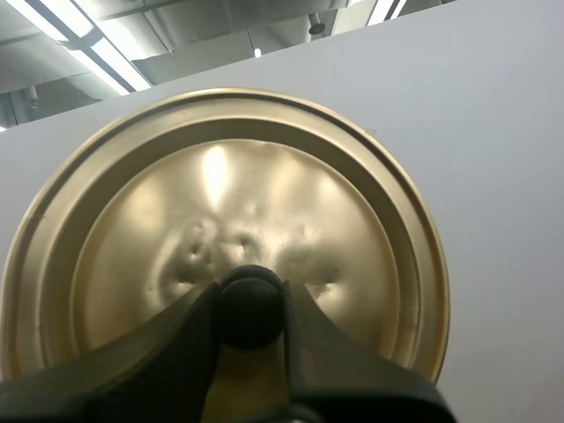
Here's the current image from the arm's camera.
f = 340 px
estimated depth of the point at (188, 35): 315.5 centimeters
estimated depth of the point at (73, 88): 305.9 centimeters
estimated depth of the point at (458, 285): 40.8 centimeters
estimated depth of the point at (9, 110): 303.4 centimeters
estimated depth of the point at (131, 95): 41.5 centimeters
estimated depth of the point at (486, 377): 41.3 centimeters
